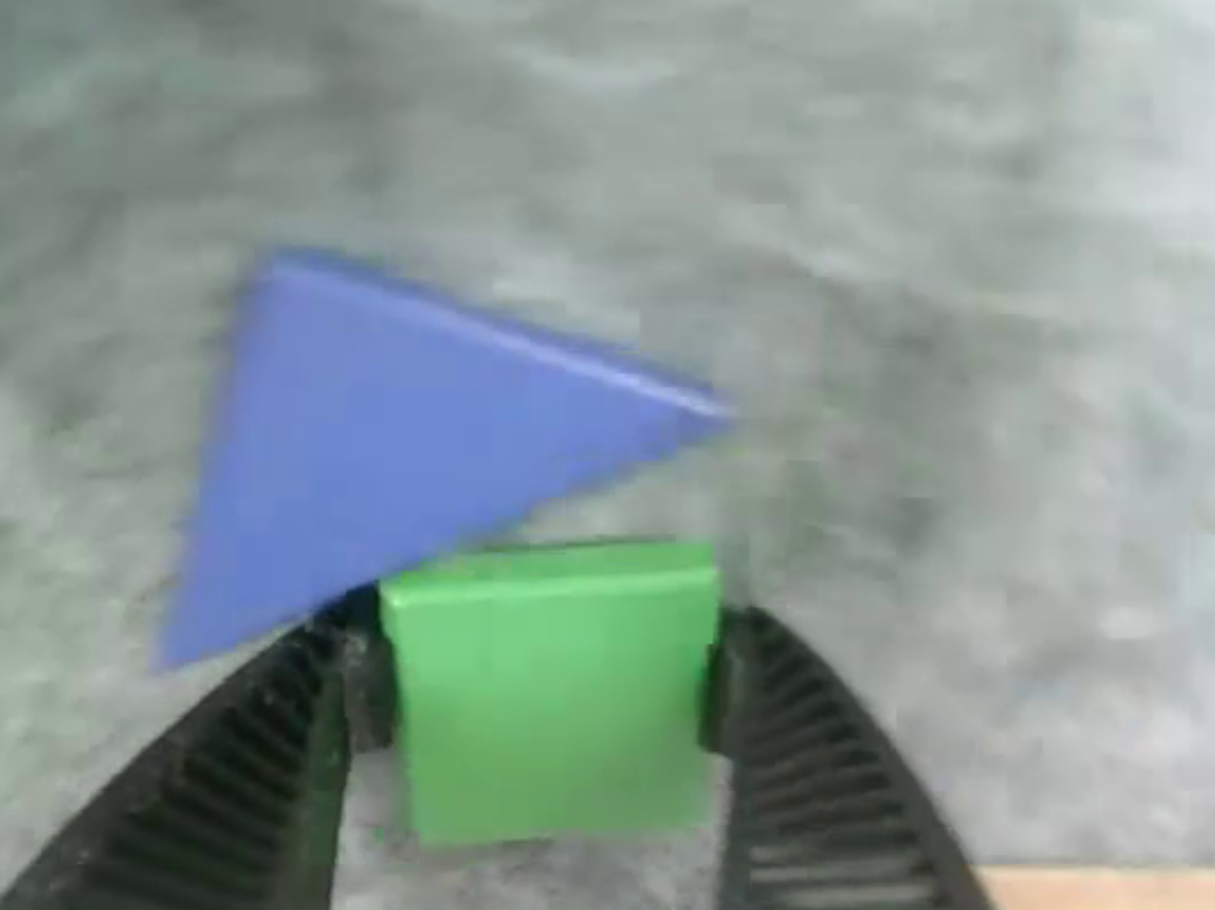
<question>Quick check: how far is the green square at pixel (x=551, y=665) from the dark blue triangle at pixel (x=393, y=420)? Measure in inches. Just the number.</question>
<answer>1.3</answer>
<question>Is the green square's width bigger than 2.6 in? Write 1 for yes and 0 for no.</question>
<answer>0</answer>
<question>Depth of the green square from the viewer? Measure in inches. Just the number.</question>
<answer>4.5</answer>
